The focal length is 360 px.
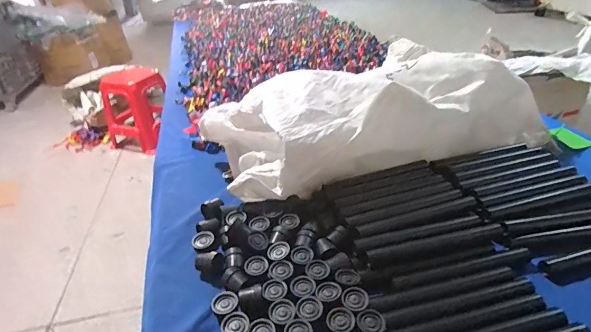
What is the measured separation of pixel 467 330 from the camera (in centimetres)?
45.2

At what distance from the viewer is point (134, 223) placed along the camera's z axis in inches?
72.01

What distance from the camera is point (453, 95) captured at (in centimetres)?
71.0

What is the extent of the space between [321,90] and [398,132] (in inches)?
6.95

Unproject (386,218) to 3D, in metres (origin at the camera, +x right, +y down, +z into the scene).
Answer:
(0.154, 0.088, 0.600)

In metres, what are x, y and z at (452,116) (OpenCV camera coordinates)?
(0.307, -0.097, 0.694)

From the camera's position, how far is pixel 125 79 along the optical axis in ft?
8.48

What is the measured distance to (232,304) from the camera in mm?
481

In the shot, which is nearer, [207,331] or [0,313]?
[207,331]

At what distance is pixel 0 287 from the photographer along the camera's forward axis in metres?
1.58

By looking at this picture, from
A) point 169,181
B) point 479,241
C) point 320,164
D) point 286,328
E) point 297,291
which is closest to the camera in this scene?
point 286,328

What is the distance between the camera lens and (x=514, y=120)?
2.660 feet

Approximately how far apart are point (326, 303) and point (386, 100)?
1.267 ft

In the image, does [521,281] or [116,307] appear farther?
[116,307]

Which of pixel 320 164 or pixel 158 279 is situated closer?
pixel 158 279

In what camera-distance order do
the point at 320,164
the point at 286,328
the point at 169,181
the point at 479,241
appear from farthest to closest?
the point at 169,181
the point at 320,164
the point at 479,241
the point at 286,328

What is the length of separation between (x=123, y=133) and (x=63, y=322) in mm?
1522

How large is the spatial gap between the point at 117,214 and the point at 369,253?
1.75 meters

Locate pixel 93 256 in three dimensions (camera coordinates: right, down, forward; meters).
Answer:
(-0.944, 0.422, 1.665)

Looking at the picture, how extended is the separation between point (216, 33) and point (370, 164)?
1.57 metres

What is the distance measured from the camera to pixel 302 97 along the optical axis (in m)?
0.66

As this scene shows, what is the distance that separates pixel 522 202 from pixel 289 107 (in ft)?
1.46

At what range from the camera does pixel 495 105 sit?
738 mm
